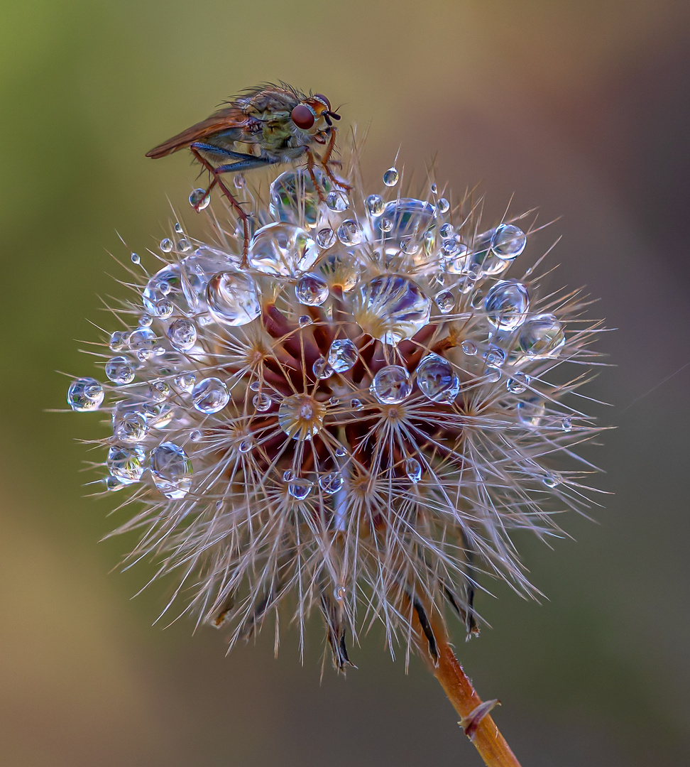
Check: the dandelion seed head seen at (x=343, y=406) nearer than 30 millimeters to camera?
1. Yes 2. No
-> 2. No
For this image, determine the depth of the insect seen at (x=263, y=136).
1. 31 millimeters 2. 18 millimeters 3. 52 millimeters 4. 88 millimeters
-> 3. 52 millimeters
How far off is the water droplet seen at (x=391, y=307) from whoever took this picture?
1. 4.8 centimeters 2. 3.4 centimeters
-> 1. 4.8 centimeters
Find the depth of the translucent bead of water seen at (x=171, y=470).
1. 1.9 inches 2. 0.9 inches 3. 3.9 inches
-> 1. 1.9 inches
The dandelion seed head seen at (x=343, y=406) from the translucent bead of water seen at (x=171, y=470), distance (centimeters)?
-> 0.9 centimeters
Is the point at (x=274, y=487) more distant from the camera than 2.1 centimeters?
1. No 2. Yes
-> 2. Yes
